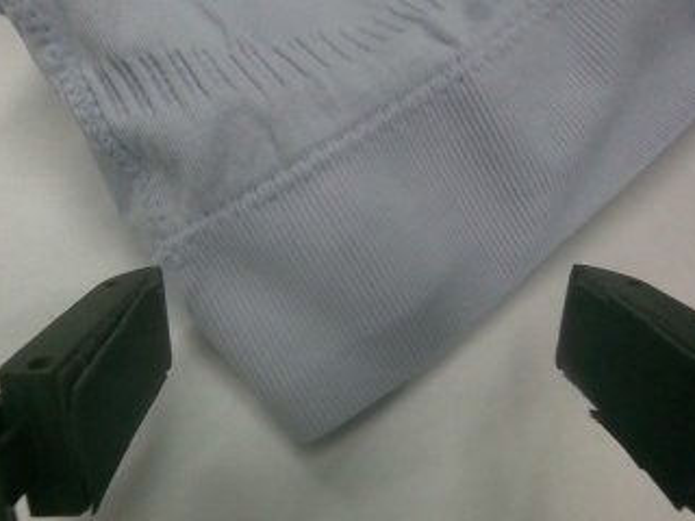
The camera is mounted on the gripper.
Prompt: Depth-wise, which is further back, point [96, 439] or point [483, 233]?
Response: Point [483, 233].

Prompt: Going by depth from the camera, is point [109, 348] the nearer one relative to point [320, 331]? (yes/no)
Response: Yes.

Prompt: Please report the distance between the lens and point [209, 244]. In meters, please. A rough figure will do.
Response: Around 0.09 m.

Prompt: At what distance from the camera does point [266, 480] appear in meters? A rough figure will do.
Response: Around 0.11 m.

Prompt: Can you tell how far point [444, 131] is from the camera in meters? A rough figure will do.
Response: Around 0.10 m.

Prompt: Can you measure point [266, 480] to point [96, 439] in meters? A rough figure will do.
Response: Around 0.05 m.

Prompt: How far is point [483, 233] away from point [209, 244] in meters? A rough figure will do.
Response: Around 0.06 m.

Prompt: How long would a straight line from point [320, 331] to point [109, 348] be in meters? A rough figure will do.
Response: Around 0.04 m.

